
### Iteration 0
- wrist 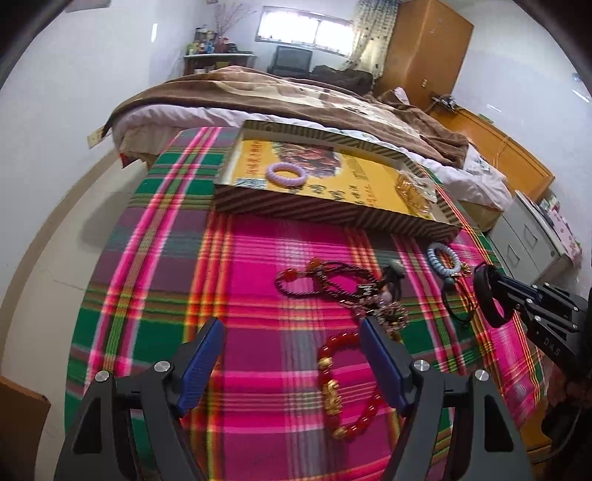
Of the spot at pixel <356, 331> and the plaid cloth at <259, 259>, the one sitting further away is the plaid cloth at <259, 259>.

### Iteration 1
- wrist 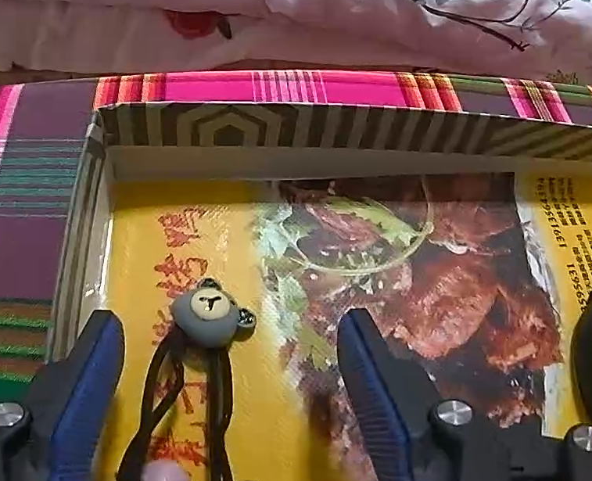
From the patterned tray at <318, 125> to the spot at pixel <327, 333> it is 7 centimetres.
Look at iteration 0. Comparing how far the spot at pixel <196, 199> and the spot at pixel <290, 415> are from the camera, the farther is the spot at pixel <196, 199>.
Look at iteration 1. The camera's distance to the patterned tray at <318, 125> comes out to 16 centimetres.
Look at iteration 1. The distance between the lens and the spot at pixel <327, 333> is 15 centimetres.
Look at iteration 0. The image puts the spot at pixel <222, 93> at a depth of 68 centimetres.
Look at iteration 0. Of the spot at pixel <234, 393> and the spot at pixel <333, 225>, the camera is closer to the spot at pixel <234, 393>.
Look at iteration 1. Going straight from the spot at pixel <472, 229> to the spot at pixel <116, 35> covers 40 centimetres.
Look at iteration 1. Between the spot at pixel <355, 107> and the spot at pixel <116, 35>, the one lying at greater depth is the spot at pixel <116, 35>.
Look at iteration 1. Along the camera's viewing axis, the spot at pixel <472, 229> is 18 centimetres out.
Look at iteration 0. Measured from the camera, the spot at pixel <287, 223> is 23 centimetres away.
